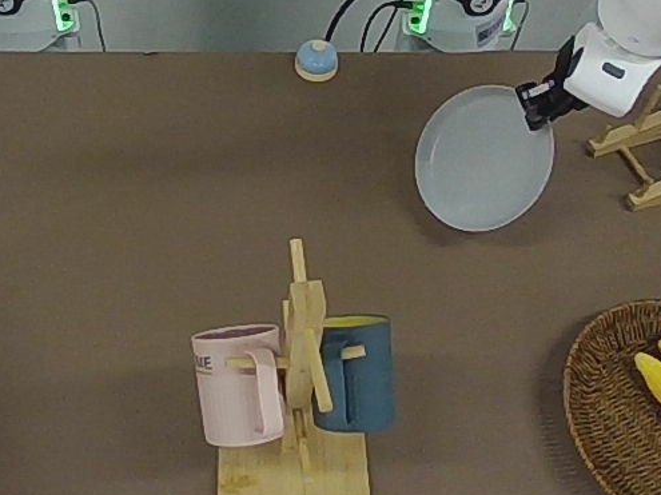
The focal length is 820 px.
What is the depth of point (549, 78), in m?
0.89
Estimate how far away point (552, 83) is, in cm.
89.5
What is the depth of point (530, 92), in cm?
90.6
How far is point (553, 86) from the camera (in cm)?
89.0
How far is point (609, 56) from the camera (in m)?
0.79
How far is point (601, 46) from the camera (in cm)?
79.1
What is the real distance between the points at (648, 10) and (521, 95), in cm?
19.7
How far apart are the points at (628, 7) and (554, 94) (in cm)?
16.0
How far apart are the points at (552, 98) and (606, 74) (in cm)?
11.8
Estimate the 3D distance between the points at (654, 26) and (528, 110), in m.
0.19
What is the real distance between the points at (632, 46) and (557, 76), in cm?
11.3
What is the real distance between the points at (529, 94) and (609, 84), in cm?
12.6
